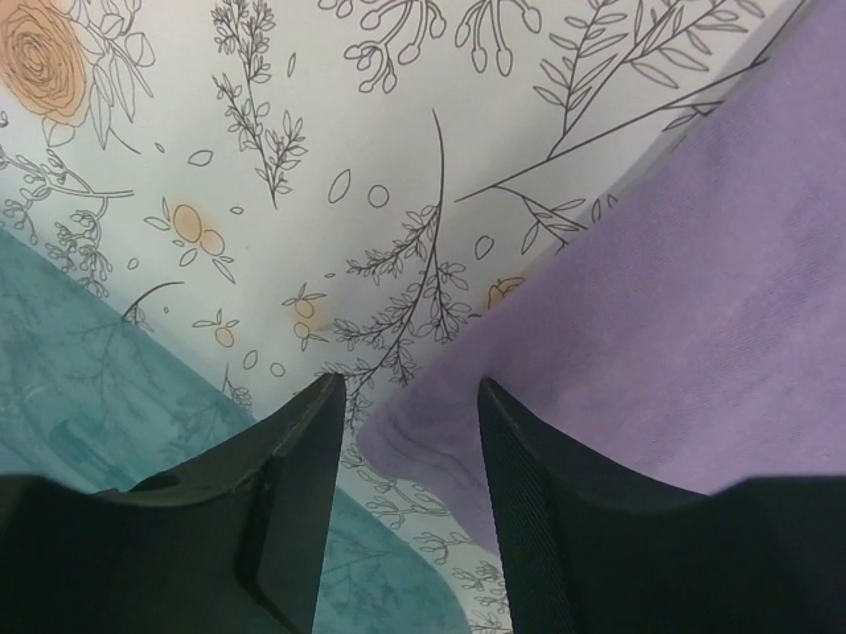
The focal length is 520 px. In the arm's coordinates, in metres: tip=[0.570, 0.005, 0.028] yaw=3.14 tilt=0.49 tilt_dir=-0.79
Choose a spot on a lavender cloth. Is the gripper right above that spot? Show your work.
Lavender cloth: at (680, 340)
Where the gripper would land: (420, 365)
Error right in the image ≈ 0.067 m
Error up in the image ≈ 0.024 m
Image right, in the arm's axes = (cos(yaw), sin(yaw)) = (cos(3.14), sin(3.14)) = (-1.000, 0.002)
Image up, in the arm's axes = (-sin(yaw), cos(yaw)) = (-0.002, -1.000)
Move = error right * image right + error up * image up = 0.067 * (-1.000, 0.002) + 0.024 * (-0.002, -1.000) = (-0.067, -0.024) m
New position = tip + move = (0.570, 0.005) + (-0.067, -0.024) = (0.503, -0.019) m
Length of the move = sqrt((-0.067)^2 + (-0.024)^2) = 0.071 m
Lined up (within 0.02 m)? 0.071 >= 0.02, so no
